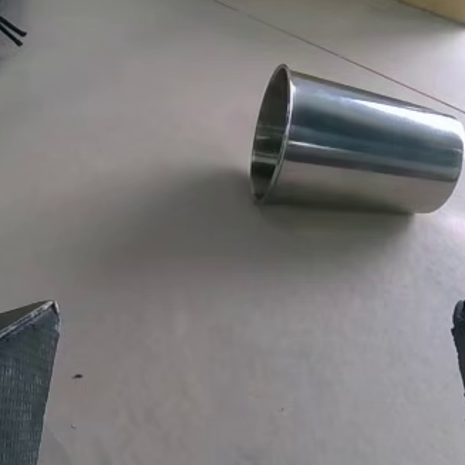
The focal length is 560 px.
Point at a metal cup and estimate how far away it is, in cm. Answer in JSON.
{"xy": [336, 144], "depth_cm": 22.9}
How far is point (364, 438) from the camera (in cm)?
17.9
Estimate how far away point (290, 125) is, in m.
0.22
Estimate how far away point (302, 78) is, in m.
0.23
